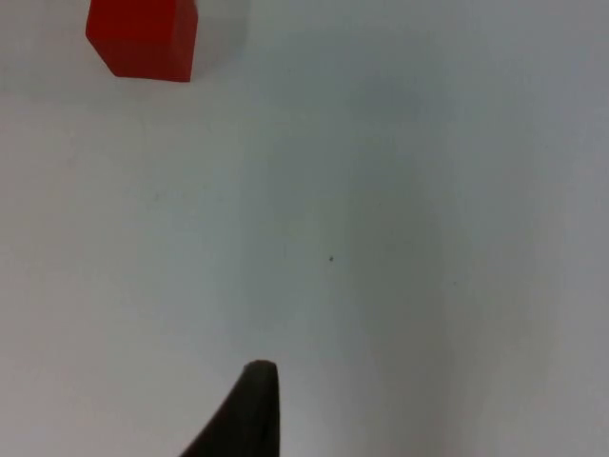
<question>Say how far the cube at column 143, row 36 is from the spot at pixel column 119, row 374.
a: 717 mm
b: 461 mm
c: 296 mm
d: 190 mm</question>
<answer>d</answer>
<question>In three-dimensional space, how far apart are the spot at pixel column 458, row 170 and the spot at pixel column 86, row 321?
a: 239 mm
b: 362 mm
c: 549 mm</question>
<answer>a</answer>
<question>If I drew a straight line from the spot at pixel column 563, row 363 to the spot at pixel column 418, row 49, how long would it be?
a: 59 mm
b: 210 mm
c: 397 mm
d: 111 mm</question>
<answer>b</answer>
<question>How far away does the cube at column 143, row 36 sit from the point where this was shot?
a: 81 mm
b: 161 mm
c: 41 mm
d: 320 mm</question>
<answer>d</answer>
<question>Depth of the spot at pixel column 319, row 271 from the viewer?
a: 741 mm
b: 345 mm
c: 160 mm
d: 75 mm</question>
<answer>b</answer>
